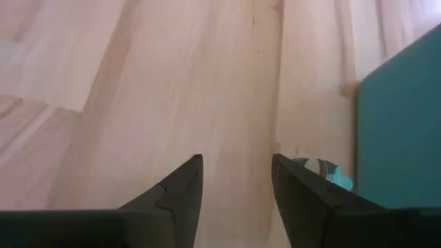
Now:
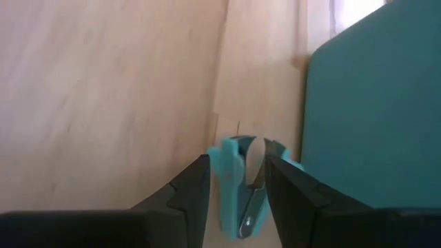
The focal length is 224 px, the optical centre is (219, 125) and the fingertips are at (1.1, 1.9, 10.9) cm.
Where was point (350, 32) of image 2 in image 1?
[395, 61]
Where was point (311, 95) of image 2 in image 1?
[361, 120]
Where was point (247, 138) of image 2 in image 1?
[301, 159]
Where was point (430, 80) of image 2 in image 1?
out of view
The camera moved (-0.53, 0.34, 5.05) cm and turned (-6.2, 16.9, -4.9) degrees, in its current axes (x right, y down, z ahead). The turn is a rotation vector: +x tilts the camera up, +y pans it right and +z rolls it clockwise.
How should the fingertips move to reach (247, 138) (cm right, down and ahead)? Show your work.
In image 1: (301, 159)
Lens distortion: small, but the parallax is too slight for a reliable depth
Depth ~ 11.3 cm
Right of the camera = (x - centre x) * depth / focal length = (247 - 219) * 11.3 / 224 = 1.4 cm
Down from the camera = (y - centre y) * depth / focal length = (138 - 125) * 11.3 / 224 = 0.7 cm
From the fingertips = (right, down, depth) - fingertips = (1.4, 0.7, 11.3) - (1.1, 1.9, 10.9) = (0.3, -1.2, 0.4) cm
Is that point where the fingertips would close? maybe
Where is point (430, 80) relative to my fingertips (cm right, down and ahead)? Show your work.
In image 1: out of view, so can't triangulate
Depth ~ 9.7 cm
Right of the camera ~ 9.3 cm
Down from the camera ~ -2.0 cm
From the fingertips = (right, down, depth) - fingertips = (9.3, -2.0, 9.7) - (1.1, 1.9, 10.9) = (8.2, -3.9, -1.2) cm
Is that point where the fingertips would close? no
